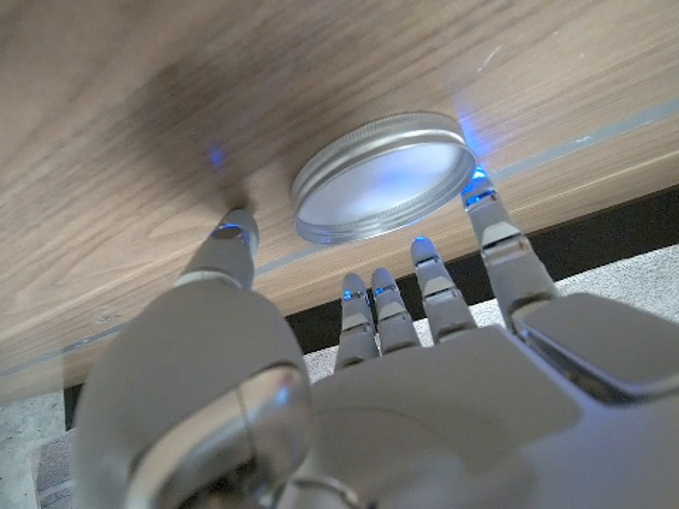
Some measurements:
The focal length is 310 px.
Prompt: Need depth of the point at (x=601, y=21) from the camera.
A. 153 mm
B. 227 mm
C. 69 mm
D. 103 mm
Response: D

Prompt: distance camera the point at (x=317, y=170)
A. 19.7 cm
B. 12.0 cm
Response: B

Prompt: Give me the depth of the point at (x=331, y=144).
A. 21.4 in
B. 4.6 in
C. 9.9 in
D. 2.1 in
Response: B

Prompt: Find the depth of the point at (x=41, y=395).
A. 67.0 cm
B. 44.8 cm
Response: A

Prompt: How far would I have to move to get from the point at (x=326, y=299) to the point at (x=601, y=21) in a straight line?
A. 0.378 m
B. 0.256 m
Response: A

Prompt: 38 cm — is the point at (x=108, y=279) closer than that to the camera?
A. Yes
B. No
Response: A

